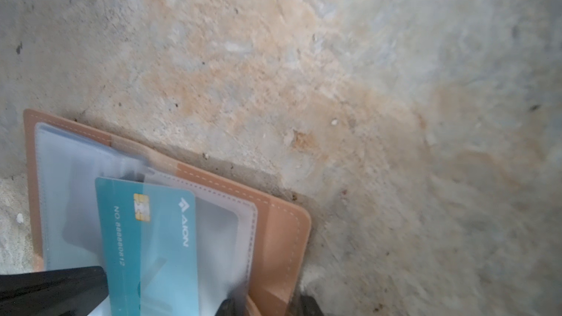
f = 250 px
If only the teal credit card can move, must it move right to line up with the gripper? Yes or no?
yes
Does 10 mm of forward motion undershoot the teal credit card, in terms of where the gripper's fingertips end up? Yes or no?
yes
